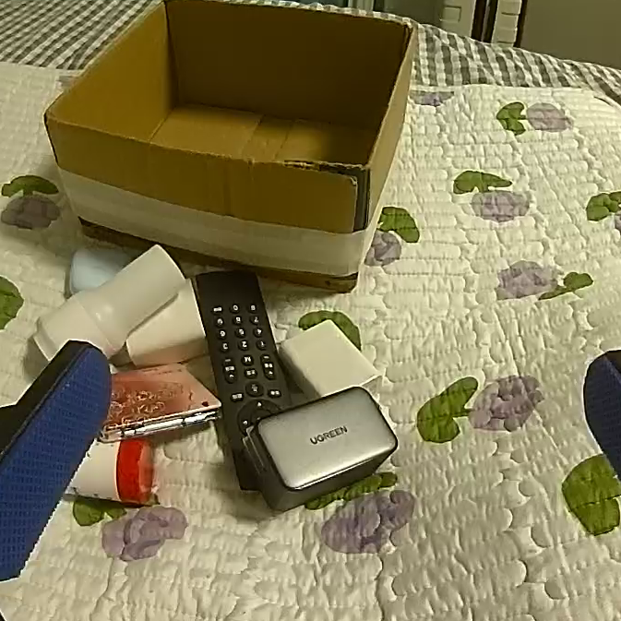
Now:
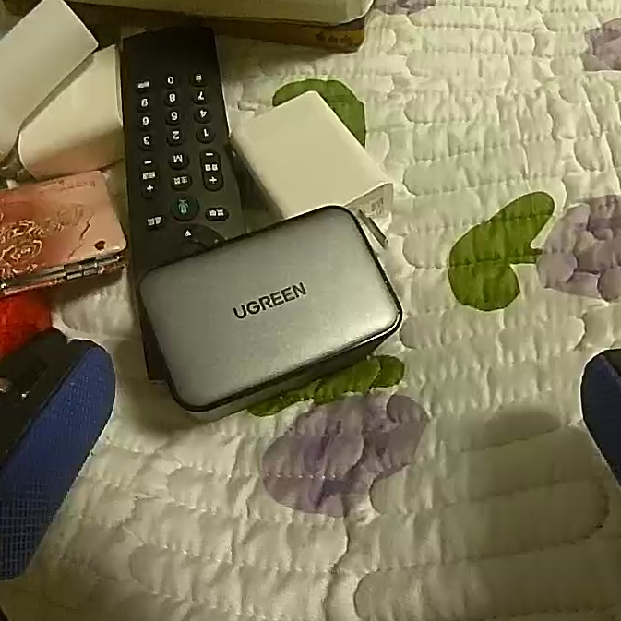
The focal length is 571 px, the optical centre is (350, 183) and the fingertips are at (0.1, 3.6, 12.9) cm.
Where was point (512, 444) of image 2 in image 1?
[465, 502]
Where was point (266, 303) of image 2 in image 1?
[327, 436]
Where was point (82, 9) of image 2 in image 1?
[172, 253]
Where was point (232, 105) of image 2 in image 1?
[273, 326]
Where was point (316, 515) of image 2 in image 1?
[360, 554]
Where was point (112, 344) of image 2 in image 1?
[209, 469]
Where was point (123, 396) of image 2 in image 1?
[224, 501]
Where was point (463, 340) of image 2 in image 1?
[429, 459]
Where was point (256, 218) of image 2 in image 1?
[296, 396]
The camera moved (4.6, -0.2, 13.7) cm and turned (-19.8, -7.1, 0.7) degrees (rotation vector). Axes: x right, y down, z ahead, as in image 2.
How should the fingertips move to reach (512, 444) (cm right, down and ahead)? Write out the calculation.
In image 1: (465, 502)
Lens distortion: too large to triangulate
Estimated depth: about 12.5 cm
Right of the camera: about 4.0 cm
Down from the camera: about 6.4 cm
Offset = (right, down, depth) - fingertips = (4.0, 6.4, 12.5) - (0.1, 3.6, 12.9) = (3.9, 2.8, -0.4) cm
Would the fingertips close on that exact spot? no
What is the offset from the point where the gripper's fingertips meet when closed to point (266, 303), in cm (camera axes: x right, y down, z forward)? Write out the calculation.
In image 1: (327, 436)
Lens distortion: large, but it has little effect on this depth
With the camera's turn undone = (327, 436) rotated by (19.8, 7.1, -0.7) degrees = (399, 224)
Shift in x = 399 - 266 = 133 px
Pixels from centre = 399 - 350 = 49 px
Depth = (focal length * move right - pixels from centre * move ahead) / shift = (571 * 4.6 - 49 * 13.7) / 133 = (2626.6 - 671.3) / 133 = 1955.3 / 133 = 14.7 cm
Right of the camera = (x - centre x) * depth / focal length = (266 - 350) * 14.7 / 571 = -2.2 cm
Down from the camera = (y - centre y) * depth / focal length = (303 - 183) * 14.7 / 571 = 3.1 cm
Offset = (right, down, depth) - fingertips = (-2.2, 3.1, 14.7) - (0.1, 3.6, 12.9) = (-2.3, -0.5, 1.8) cm
Would the fingertips close on that exact spot? no
